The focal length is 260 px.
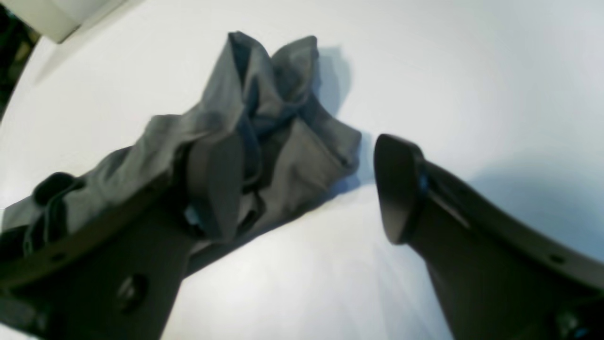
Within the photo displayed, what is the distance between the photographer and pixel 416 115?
0.601ft

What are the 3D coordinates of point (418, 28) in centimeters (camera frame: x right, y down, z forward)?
(9.7, -11.8, 21.5)

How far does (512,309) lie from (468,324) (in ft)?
0.05

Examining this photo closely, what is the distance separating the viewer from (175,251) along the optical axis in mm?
76

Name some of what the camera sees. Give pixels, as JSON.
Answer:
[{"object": "T-shirt", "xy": [283, 94]}]

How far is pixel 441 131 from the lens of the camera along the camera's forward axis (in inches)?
6.78

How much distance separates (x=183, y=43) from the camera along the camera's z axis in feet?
1.13

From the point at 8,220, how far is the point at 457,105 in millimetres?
503

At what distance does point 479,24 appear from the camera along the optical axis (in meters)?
0.20

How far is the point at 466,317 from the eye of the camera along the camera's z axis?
65mm

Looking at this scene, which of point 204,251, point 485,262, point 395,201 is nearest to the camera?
point 485,262

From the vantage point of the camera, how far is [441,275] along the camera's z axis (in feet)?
0.24

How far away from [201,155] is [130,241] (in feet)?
0.10

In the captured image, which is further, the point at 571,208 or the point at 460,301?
the point at 571,208

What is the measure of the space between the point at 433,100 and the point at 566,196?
0.09 metres

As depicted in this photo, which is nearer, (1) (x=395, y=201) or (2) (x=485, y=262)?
(2) (x=485, y=262)

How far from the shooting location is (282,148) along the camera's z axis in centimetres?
18.5

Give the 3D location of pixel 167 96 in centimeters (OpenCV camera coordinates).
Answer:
(-16.2, -8.8, 30.9)
